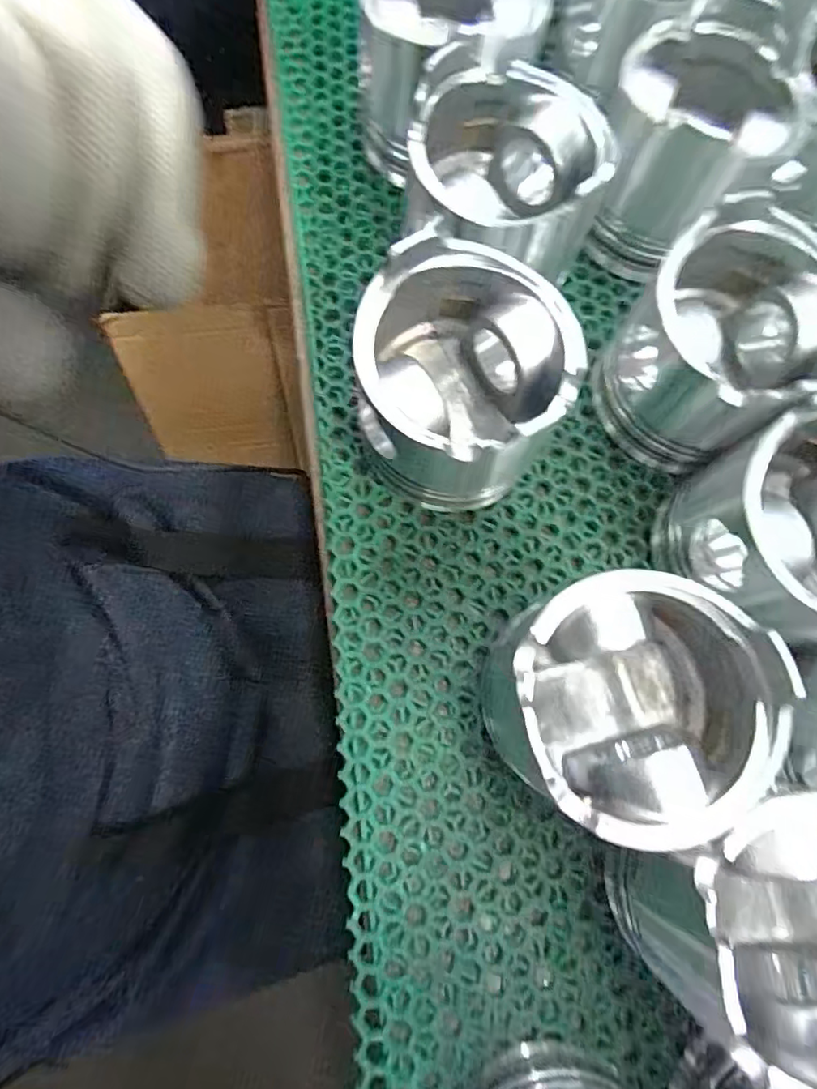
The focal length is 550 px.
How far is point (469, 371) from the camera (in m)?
0.210
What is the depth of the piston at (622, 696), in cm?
22.5
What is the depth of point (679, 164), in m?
0.257
